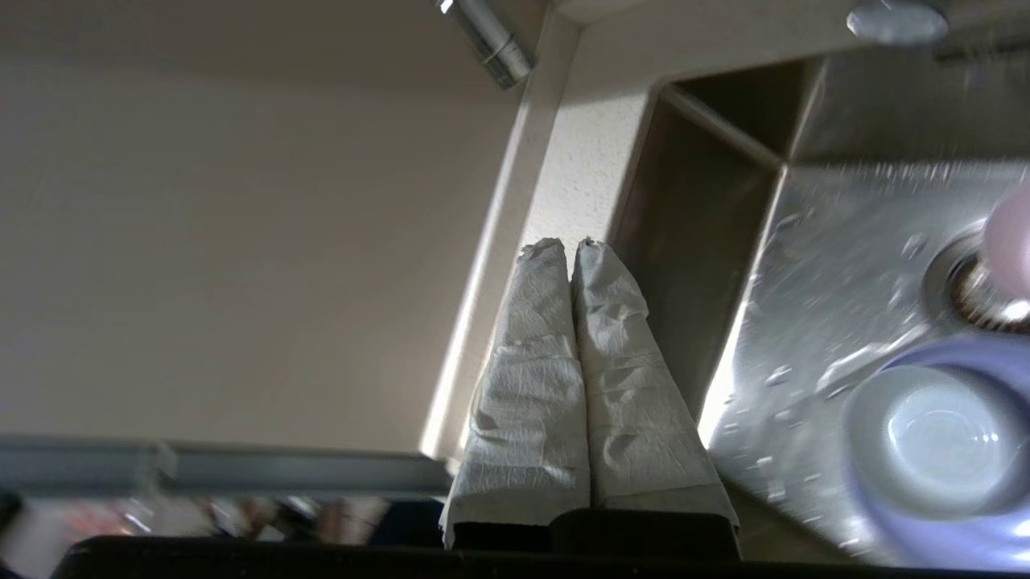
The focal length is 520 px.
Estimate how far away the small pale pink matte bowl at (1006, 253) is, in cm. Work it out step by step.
Real span ≈ 7.4 cm
Edges: (1006, 198), (1006, 290)
Span in pixels = 290 - 198 = 92 px
Depth = focal length · real span / span in pixels = 520 · 7.4 / 92 = 41.8 cm
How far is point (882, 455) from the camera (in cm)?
46.1
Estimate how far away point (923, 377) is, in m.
0.446
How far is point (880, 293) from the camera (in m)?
0.497
